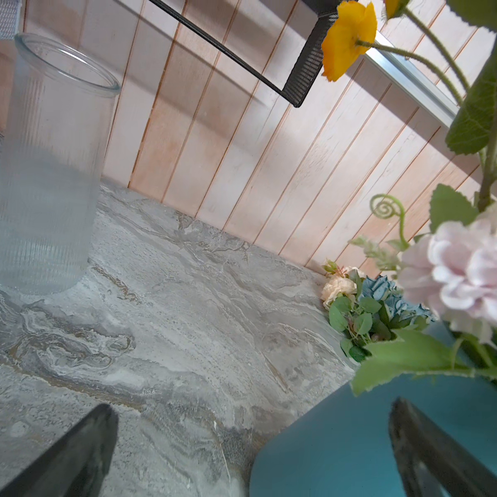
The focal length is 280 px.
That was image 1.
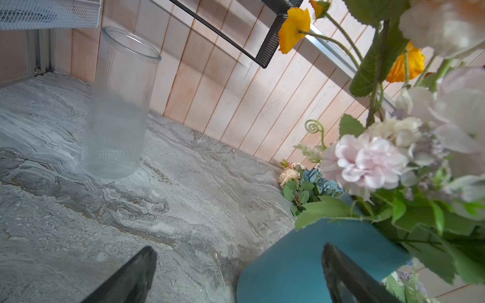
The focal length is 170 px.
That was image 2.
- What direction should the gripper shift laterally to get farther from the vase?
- right
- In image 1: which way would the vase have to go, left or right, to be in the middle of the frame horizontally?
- right
